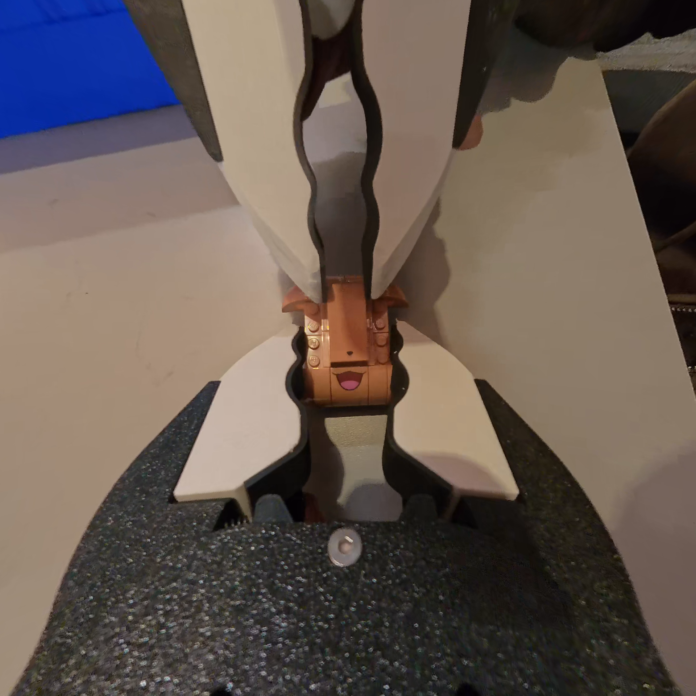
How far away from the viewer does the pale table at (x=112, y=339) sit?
Approx. 16.2 centimeters
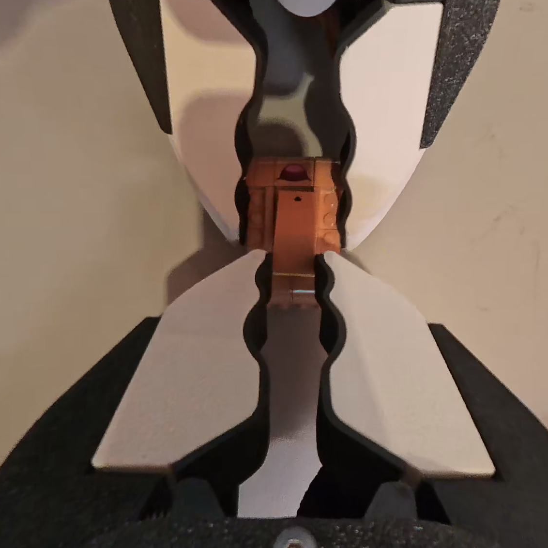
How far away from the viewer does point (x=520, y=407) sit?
Approx. 7.2 centimeters
